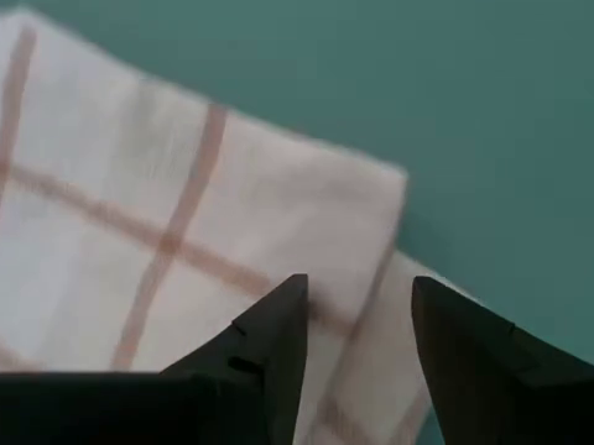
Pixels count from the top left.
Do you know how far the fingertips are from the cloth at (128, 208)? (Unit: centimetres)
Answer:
Looks like 8.4 cm.
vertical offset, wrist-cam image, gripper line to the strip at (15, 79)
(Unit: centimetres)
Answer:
Moving 5.4 cm up aligns it.
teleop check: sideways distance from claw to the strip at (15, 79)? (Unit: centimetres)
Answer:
From here, 12.2 cm left.
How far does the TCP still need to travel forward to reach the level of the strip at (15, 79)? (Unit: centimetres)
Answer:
Around 5.9 cm forward.
